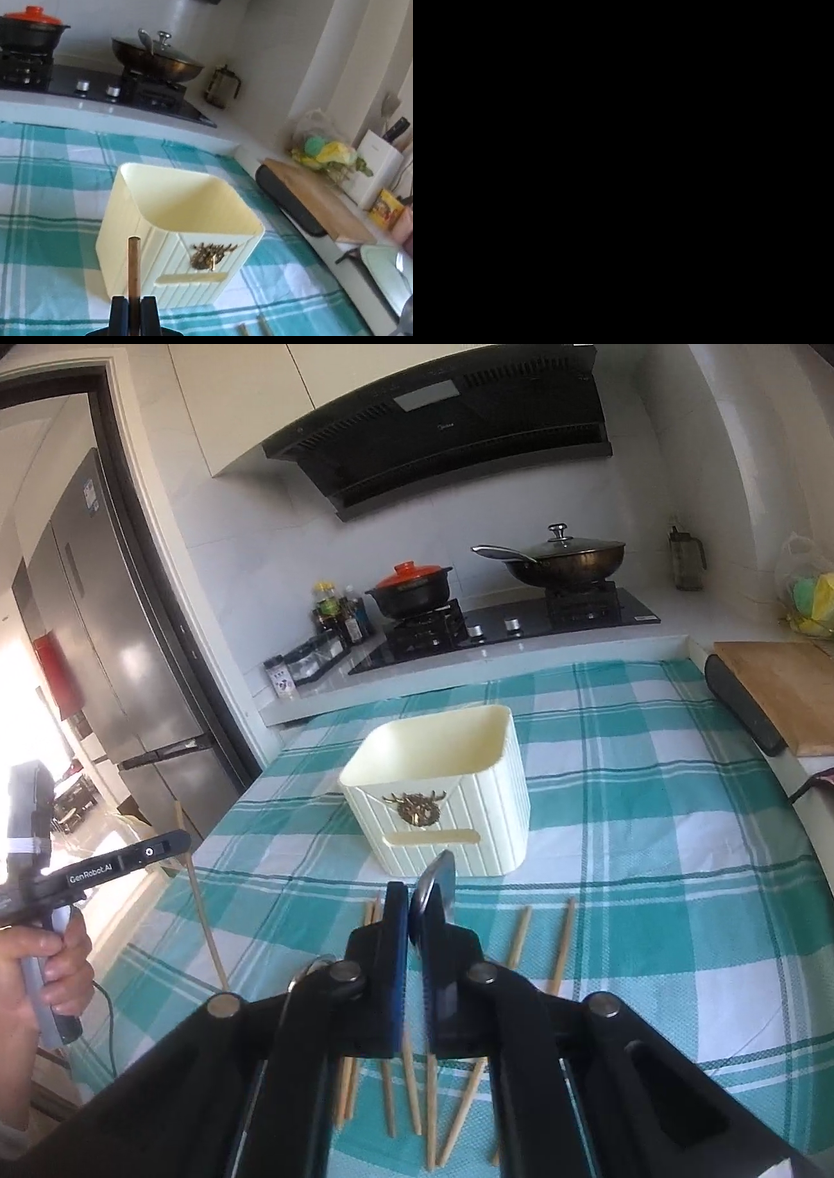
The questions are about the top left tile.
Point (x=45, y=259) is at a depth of 31.8 cm.
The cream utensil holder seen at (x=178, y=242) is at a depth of 28.0 cm.
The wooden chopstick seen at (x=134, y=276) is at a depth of 13.2 cm.
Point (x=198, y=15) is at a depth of 123.8 cm.
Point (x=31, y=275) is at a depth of 28.7 cm.
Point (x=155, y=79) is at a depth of 95.3 cm.
